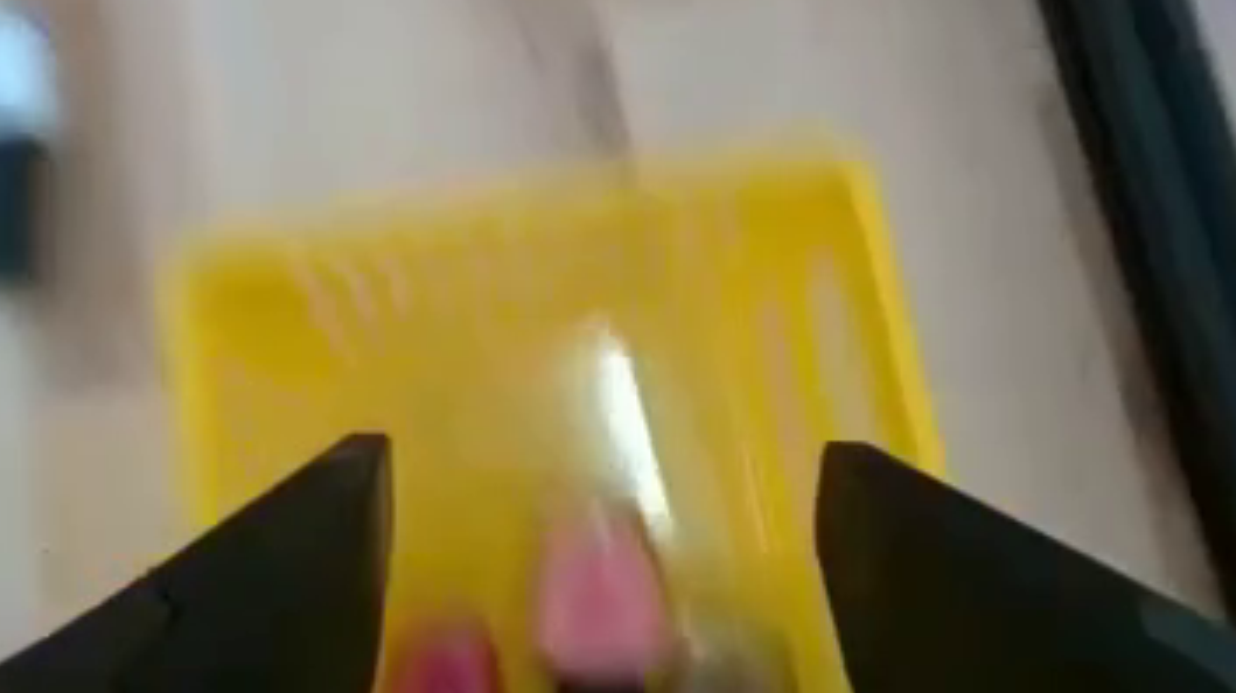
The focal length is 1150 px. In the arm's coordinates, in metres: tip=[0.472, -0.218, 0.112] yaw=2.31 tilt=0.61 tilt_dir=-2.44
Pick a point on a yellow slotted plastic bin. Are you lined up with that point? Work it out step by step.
Yellow slotted plastic bin: pixel (603, 334)
Where the gripper would land if lowered straight down: (539, 538)
Error right in the picture ≈ 0.013 m
Error up in the picture ≈ 0.040 m
Picture right, in the arm's axes = (cos(yaw), sin(yaw)) = (cos(2.31), sin(2.31)) = (-0.674, 0.739)
Picture up, in the arm's axes = (-sin(yaw), cos(yaw)) = (-0.739, -0.674)
Move = error right × picture right + error up × picture up = 0.013 × (-0.674, 0.739) + 0.040 × (-0.739, -0.674) = (-0.038, -0.017) m
New position = tip + move = (0.472, -0.218) + (-0.038, -0.017) = (0.434, -0.235) m
Distance to move = √((-0.038)² + (-0.017)²) = 0.042 m
Lined up (within 0.02 m)? 0.042 ≥ 0.02, so no
